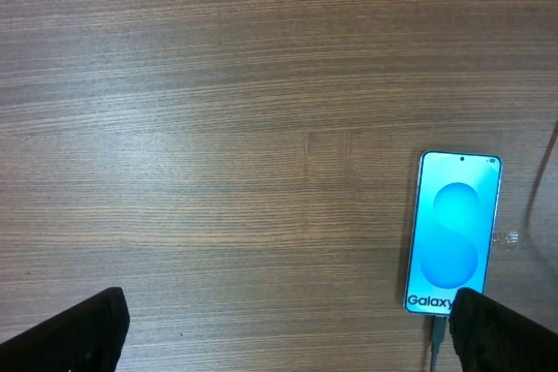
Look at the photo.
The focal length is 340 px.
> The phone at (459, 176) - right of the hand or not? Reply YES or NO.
YES
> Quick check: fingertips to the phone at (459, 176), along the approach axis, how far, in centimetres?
19.0 centimetres
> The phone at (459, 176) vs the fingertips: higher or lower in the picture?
higher
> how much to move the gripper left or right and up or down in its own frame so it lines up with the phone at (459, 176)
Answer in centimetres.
right by 14.3 centimetres, down by 4.5 centimetres
